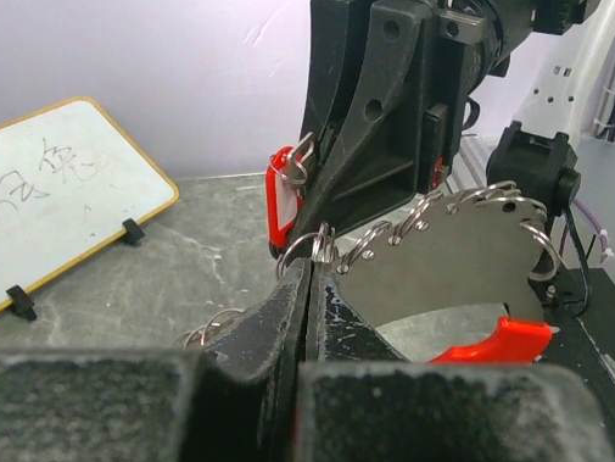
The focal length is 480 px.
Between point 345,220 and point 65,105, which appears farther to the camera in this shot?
point 65,105

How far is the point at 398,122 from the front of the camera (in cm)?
21.7

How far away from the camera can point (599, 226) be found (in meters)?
0.566

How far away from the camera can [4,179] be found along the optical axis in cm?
59.1

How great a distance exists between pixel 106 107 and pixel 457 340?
0.618m

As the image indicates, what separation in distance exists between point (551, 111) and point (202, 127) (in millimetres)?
521

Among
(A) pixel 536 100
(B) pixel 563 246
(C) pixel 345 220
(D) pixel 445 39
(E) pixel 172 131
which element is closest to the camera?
(D) pixel 445 39

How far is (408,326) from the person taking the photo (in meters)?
0.485

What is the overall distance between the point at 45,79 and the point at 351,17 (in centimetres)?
68.1

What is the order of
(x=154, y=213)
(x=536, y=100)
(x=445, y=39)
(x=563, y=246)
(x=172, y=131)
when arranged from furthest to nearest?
(x=172, y=131)
(x=154, y=213)
(x=563, y=246)
(x=536, y=100)
(x=445, y=39)

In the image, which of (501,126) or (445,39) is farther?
(501,126)

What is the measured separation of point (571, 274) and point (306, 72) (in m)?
0.465

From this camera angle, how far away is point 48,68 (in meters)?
0.713

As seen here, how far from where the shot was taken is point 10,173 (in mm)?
597

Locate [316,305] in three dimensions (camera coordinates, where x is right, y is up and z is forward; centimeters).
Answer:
(0.2, -1.6, 10.5)

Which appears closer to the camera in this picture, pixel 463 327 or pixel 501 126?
pixel 463 327

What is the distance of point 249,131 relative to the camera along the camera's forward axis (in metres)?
0.779

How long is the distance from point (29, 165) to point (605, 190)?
0.764 metres

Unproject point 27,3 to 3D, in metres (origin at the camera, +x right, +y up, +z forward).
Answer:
(-0.383, 0.312, 0.659)

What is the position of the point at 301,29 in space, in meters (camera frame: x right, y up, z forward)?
(-0.009, 0.292, 0.685)

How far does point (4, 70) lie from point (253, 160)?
0.387 m

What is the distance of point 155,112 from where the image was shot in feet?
2.483

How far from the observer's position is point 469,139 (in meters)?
0.784
